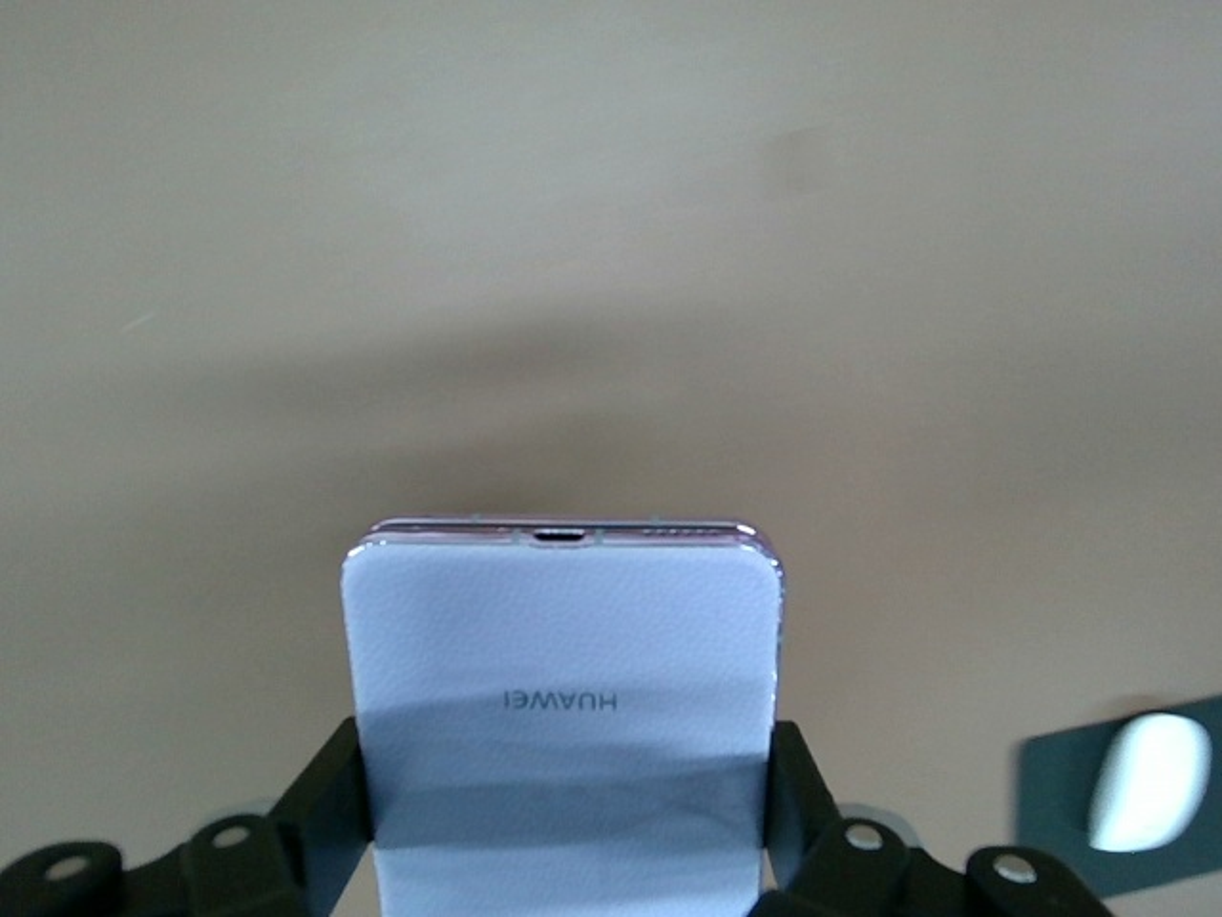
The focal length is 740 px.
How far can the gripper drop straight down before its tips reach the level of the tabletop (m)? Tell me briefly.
The tips are 0.235 m up.
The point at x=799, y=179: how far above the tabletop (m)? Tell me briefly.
Its height is 0.000 m.
